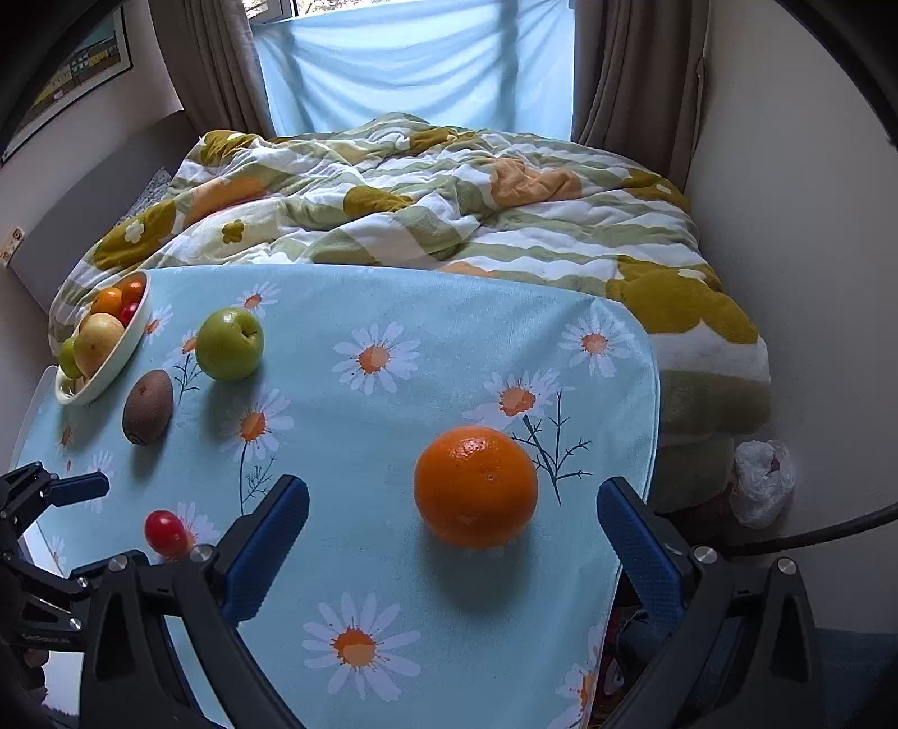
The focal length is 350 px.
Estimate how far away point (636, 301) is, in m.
0.394
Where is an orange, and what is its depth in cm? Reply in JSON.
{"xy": [475, 479], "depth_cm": 14.0}
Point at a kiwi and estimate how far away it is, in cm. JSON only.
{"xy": [154, 388], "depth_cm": 19.7}
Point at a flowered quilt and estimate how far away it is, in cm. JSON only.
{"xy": [503, 206], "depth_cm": 65.6}
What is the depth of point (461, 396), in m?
0.213
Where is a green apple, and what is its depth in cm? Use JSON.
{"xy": [229, 337], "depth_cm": 19.6}
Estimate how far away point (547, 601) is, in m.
0.146
